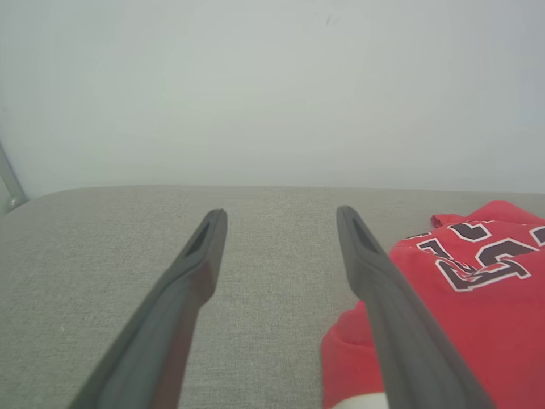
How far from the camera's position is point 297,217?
0.374 metres

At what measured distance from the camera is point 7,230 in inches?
14.19

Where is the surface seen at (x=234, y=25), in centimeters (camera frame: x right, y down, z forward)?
(-6.7, -30.9, 47.6)

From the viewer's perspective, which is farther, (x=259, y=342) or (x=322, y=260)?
(x=322, y=260)

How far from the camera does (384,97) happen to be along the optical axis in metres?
0.536

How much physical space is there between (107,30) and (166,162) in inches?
9.91

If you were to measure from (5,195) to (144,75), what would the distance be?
1.312ft

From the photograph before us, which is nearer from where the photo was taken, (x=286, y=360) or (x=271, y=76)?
(x=286, y=360)

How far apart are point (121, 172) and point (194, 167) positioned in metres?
0.157

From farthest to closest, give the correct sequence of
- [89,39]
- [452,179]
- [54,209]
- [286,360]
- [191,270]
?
[452,179] > [89,39] > [54,209] > [286,360] > [191,270]

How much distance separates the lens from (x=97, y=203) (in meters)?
0.413

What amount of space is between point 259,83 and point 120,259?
0.383 meters

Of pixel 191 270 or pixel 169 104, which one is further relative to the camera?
pixel 169 104

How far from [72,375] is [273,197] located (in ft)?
0.964

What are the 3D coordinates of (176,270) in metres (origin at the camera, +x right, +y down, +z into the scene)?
(-0.026, 0.018, 0.078)

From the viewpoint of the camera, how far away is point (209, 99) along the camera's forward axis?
21.22 inches

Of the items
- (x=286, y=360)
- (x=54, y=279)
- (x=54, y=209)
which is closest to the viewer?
(x=286, y=360)

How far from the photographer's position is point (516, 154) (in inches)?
23.88

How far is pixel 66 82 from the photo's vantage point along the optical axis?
521 millimetres

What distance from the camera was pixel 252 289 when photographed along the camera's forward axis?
26.8cm

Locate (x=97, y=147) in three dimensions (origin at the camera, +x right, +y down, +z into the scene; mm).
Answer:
(-358, -116, 591)

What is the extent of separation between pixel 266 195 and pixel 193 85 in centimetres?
26.6

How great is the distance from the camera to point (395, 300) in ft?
0.215
